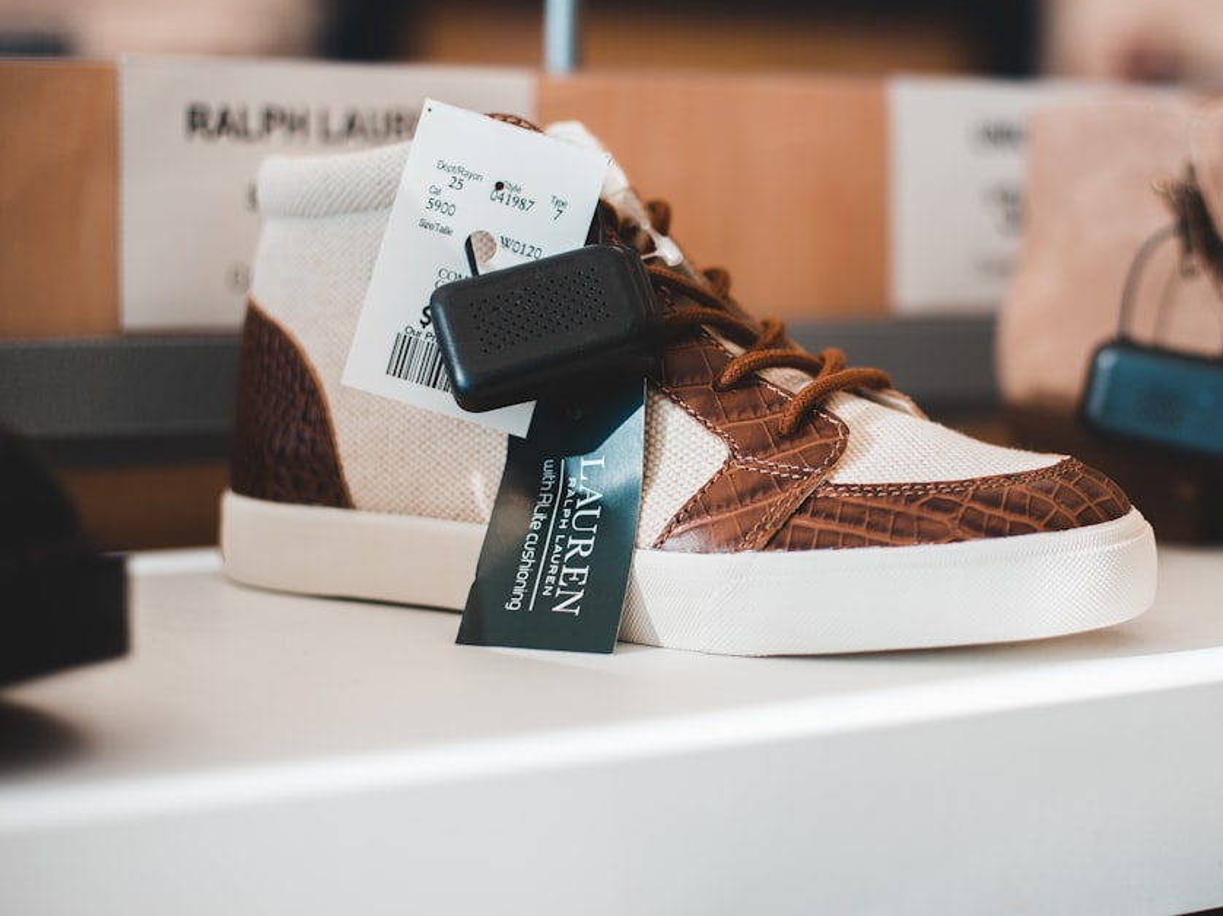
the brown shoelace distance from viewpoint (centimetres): 63.3
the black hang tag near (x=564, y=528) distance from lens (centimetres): 60.3
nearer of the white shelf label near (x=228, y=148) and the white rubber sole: white rubber sole
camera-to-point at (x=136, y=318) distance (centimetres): 77.2
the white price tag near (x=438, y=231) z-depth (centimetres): 61.5
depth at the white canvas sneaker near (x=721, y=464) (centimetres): 59.5
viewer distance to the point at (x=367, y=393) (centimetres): 63.2
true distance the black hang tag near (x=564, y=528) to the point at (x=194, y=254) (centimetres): 24.7
